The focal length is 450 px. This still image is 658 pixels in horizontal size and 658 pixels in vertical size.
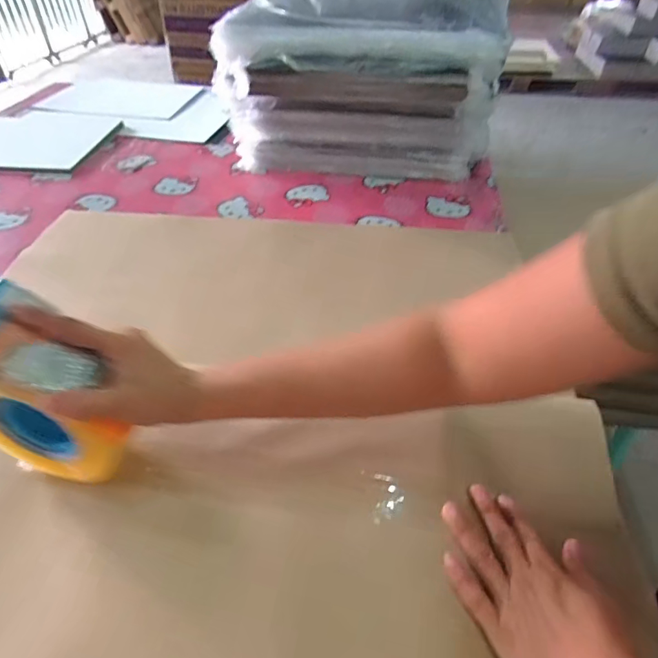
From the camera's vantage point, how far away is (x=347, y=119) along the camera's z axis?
0.81m

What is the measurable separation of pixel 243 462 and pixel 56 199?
67.2 centimetres

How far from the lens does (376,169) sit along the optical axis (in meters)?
0.87

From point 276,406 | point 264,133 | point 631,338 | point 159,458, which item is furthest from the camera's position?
point 264,133

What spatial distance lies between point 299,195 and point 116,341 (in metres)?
0.56

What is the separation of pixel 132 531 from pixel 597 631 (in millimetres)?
353

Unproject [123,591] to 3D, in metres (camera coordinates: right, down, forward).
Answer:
(-0.167, 0.211, 0.375)

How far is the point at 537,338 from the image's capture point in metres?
0.29

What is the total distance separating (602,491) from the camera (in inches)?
16.62

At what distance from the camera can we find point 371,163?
33.91 inches

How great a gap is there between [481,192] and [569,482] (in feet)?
1.92

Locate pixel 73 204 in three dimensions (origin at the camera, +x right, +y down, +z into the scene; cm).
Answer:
(-46.6, -22.9, 81.2)

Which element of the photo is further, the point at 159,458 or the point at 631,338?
the point at 159,458

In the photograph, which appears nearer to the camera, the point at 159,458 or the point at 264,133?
the point at 159,458

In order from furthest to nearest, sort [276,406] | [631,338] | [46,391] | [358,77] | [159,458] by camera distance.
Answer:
[358,77] > [159,458] > [276,406] > [46,391] > [631,338]

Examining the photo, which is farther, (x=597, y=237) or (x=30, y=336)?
(x=30, y=336)

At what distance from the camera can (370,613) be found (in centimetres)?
40.1

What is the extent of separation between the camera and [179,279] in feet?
2.14

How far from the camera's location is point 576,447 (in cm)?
44.0

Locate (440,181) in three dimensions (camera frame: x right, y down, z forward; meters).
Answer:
(0.212, -0.284, 0.861)

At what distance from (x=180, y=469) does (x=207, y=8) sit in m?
1.91

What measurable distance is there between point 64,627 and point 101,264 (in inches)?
17.75

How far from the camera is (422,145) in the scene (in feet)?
2.72
